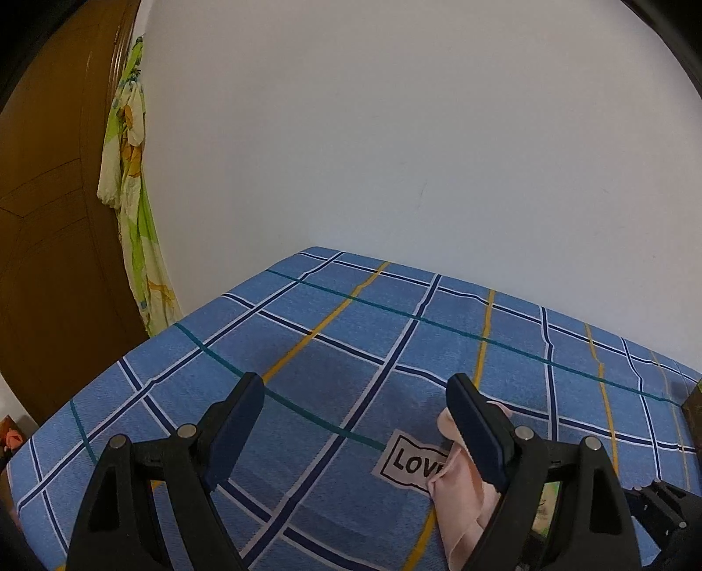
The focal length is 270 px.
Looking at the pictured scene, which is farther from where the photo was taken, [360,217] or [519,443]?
[360,217]

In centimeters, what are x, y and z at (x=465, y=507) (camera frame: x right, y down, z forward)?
(6.0, 10.9, 10.3)

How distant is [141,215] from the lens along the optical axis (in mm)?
727

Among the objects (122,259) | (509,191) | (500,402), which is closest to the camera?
(500,402)

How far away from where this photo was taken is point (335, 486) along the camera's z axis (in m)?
0.131

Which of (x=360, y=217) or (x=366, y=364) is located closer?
(x=366, y=364)

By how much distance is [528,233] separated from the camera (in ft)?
0.919

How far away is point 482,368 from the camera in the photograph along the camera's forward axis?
0.215m

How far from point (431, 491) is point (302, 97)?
19.24 inches

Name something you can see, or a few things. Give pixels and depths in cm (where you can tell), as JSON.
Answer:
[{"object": "green-yellow cloth", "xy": [132, 185], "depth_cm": 66.1}, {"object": "pink cloth", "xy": [461, 505], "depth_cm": 10.6}, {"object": "brown wooden wardrobe", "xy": [44, 220]}]

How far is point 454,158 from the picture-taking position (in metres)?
0.284

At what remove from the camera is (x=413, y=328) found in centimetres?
26.5

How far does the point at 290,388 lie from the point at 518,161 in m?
0.340

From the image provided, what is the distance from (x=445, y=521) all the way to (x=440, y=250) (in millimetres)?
320

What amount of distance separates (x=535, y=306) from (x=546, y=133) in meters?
0.225

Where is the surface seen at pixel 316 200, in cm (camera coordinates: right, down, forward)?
(-5.6, -16.2, 41.1)

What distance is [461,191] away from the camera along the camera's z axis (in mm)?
301

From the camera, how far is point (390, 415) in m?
0.178
